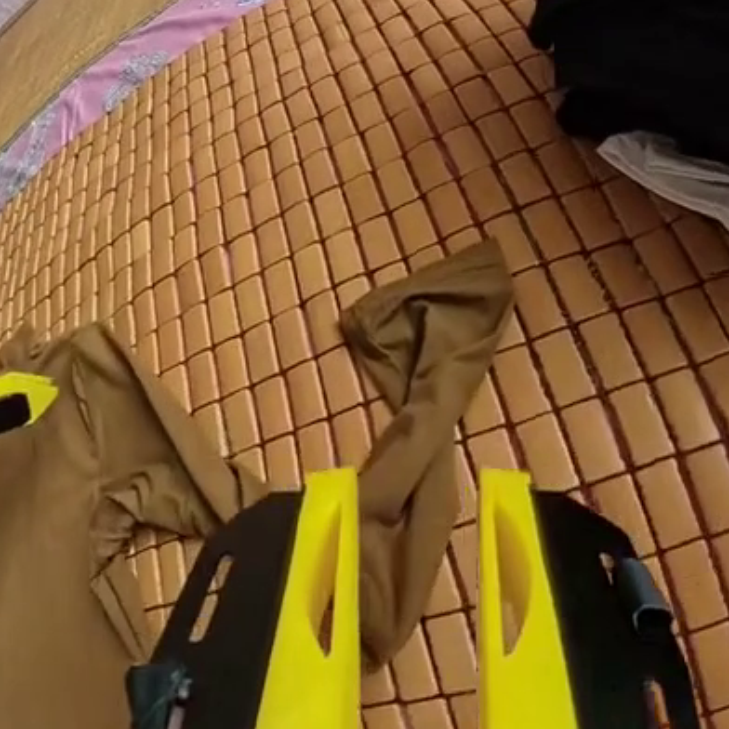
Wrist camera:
nearer to lens (the surface at column 56, row 235 / the surface at column 569, row 436) ... The surface at column 569, row 436
camera range to the surface at column 702, row 555 ... 193 mm
the surface at column 214, row 60 to the surface at column 56, row 235 dist ... 237 mm
